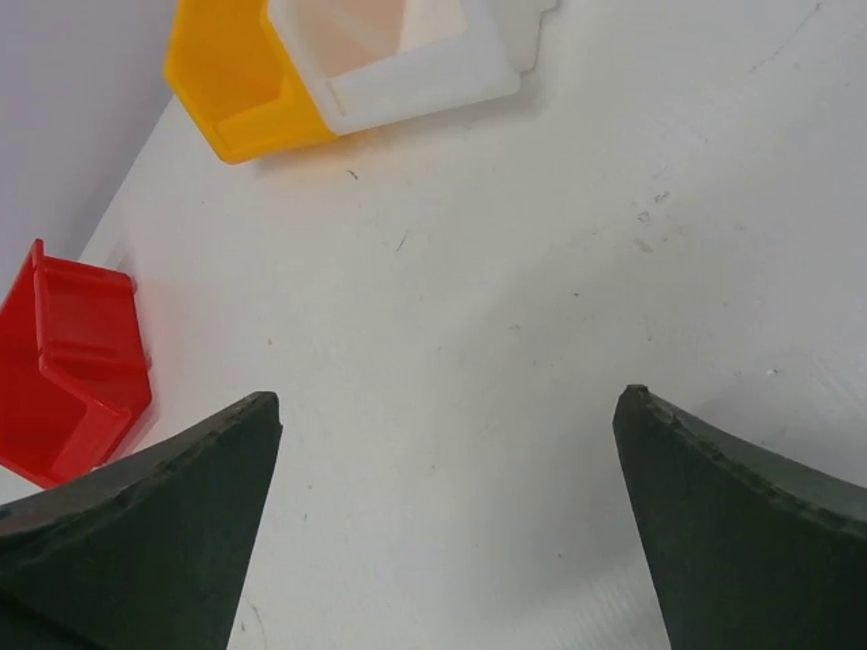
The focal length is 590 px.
Lateral offset, tool tip to the red bin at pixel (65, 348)? Reply in plain English.
Answer: The left/right gap between the gripper fingers and the red bin measures 28.8cm left.
Along the approach direction, how far must the gripper still advance to reach the red bin? Reply in plain English.
Answer: In the gripper's forward direction, the gap from the tips to the red bin measures 18.4cm.
